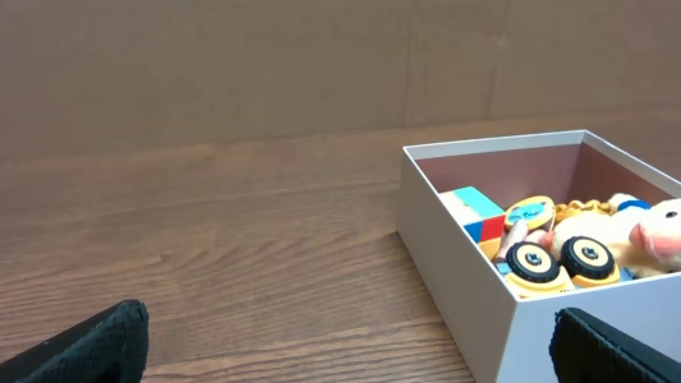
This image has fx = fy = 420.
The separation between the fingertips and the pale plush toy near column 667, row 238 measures 0.27 m.
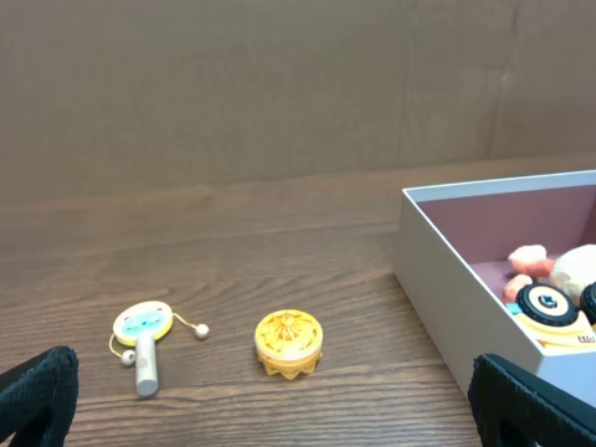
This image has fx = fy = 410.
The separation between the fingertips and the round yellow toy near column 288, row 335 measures 0.22 m.
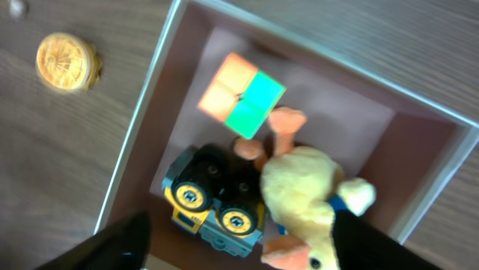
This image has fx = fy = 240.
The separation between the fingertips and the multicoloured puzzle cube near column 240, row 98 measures 0.11 m.
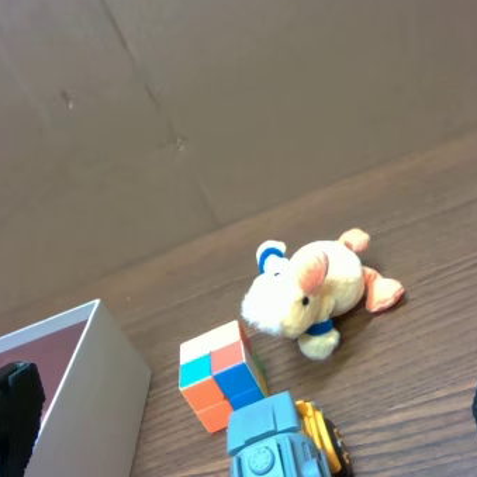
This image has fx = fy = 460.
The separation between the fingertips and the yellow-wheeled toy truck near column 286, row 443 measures 0.14 m.
